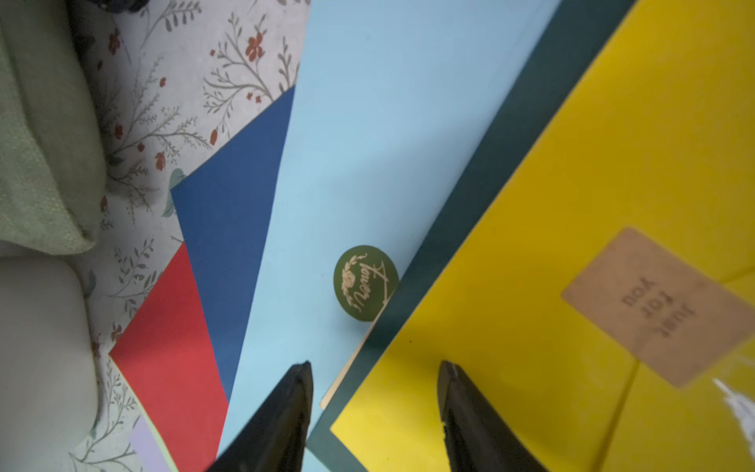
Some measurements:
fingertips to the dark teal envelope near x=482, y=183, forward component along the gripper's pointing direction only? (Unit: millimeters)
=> The dark teal envelope near x=482, y=183: 30 mm.
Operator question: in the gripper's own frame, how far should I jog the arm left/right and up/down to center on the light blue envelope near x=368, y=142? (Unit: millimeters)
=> It's 4 mm left and 69 mm up.
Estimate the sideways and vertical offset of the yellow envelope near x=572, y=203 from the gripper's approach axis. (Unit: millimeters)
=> In the tool frame, pointing the fingers straight at the yellow envelope near x=572, y=203 calls for a shift of 61 mm right and 58 mm up.
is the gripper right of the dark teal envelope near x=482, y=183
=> No.
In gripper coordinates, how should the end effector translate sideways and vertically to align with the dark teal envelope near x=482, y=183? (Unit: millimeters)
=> The gripper should go 38 mm right and 60 mm up.
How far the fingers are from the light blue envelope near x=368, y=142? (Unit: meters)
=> Approximately 0.087 m.
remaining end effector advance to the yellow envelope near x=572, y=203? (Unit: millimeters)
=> 15 mm.
